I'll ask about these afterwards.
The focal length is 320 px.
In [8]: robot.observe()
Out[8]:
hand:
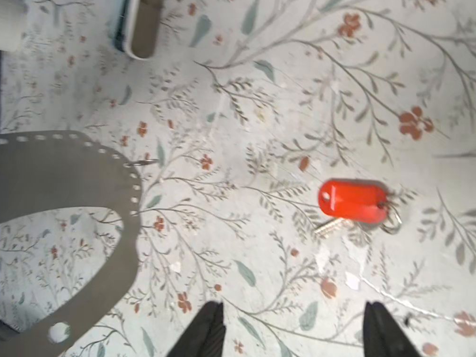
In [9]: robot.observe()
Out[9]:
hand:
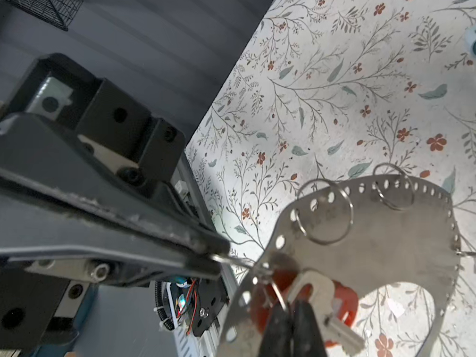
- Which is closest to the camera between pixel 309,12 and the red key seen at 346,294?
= red key seen at 346,294
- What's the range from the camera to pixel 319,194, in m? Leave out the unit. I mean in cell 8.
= 0.215
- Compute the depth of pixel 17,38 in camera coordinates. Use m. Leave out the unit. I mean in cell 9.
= 0.575
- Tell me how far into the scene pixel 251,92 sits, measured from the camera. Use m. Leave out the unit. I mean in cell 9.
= 0.557
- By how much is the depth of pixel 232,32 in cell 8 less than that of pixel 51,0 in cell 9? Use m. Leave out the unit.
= 0.262
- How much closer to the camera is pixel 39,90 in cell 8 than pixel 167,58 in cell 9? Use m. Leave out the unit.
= 0.110
